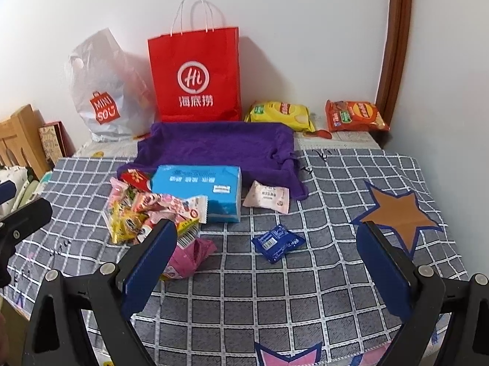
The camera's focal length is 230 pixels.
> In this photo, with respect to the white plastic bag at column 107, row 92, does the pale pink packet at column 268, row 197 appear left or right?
right
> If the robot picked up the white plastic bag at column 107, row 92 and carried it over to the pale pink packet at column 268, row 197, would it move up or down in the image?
down
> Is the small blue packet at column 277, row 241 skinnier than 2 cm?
no
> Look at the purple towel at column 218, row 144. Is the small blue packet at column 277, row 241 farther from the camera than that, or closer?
closer
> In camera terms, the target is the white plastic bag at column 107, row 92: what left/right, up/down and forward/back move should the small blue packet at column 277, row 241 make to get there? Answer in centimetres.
43.6 left; 29.8 up; 15.5 forward
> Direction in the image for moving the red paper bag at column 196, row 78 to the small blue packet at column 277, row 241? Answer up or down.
down
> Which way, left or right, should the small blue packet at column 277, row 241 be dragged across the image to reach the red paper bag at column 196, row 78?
left
